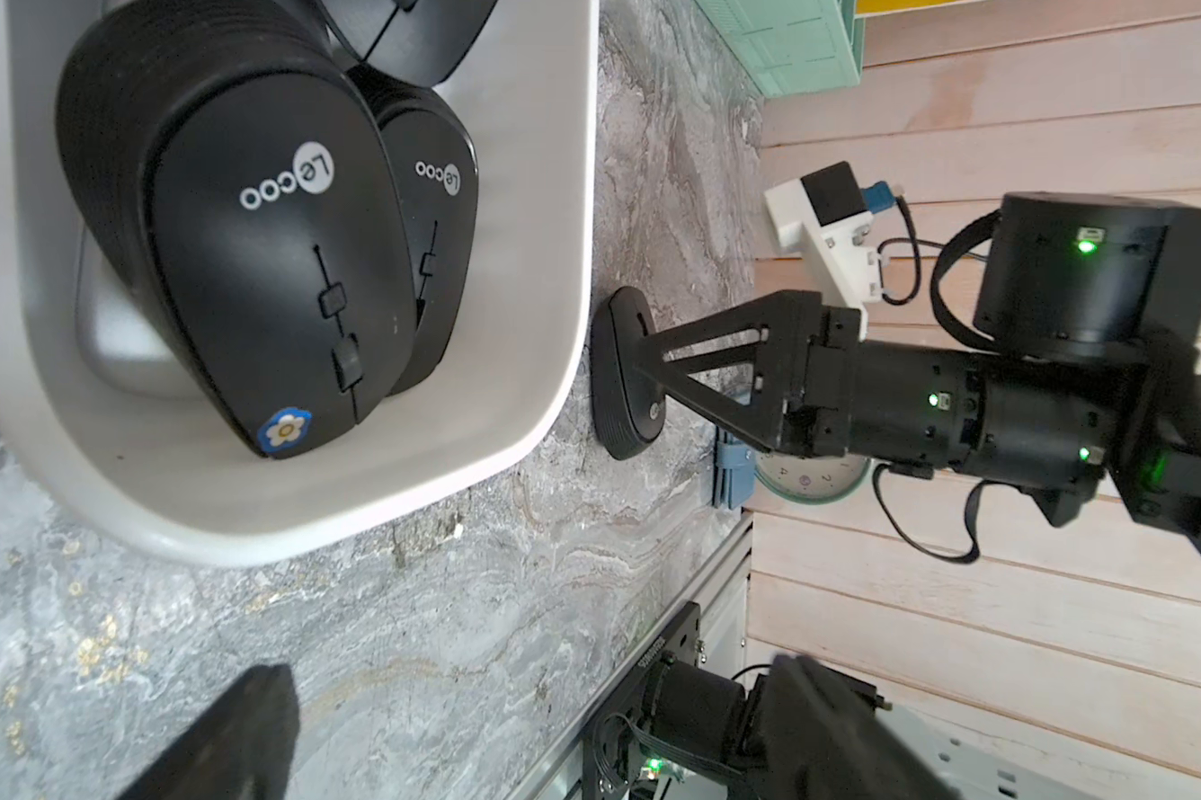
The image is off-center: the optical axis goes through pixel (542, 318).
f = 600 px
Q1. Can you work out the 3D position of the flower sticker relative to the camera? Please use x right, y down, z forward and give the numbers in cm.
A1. (-5.7, 2.1, 14.1)

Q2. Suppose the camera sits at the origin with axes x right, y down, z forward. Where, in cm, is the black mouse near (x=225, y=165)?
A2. (-5.4, -2.8, 10.7)

